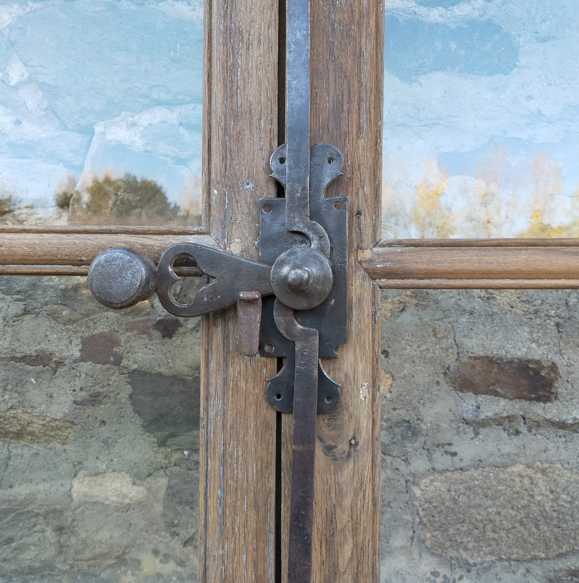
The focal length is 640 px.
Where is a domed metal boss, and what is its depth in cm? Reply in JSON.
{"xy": [301, 278], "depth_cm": 40.8}
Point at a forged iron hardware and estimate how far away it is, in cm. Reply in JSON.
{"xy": [249, 321], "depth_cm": 43.7}
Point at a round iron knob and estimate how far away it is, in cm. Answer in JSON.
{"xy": [121, 278], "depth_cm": 41.6}
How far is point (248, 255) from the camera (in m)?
0.454
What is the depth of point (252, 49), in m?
0.452
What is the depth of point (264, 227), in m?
0.449
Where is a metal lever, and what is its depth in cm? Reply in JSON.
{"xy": [146, 278], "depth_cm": 42.0}
